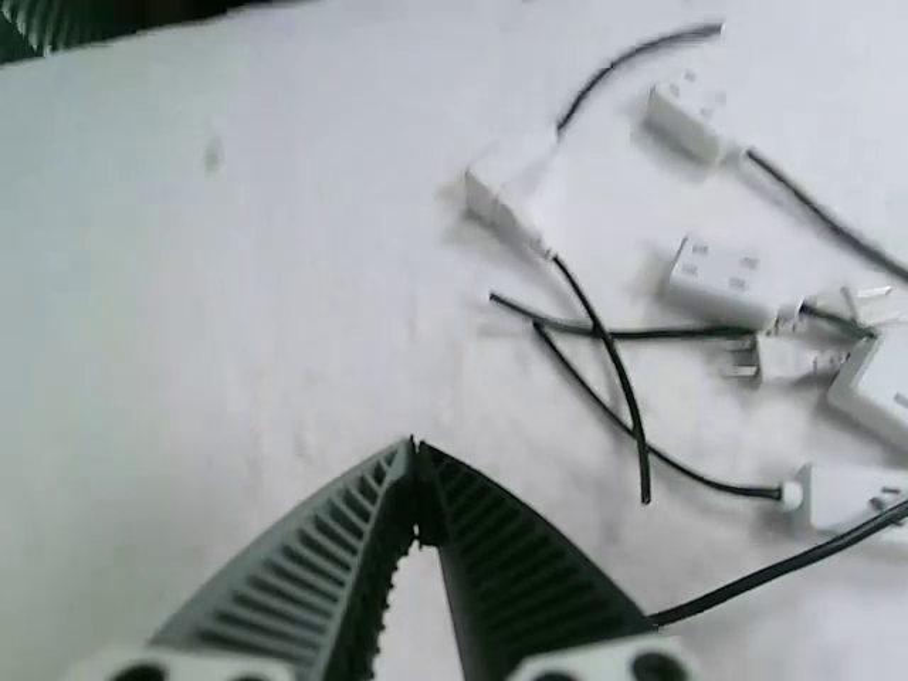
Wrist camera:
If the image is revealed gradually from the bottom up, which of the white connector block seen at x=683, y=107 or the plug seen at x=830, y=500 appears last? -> the white connector block
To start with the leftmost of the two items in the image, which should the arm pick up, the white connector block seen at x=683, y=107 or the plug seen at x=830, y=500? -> the white connector block
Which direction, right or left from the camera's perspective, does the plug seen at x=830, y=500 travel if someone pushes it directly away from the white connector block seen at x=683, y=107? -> right
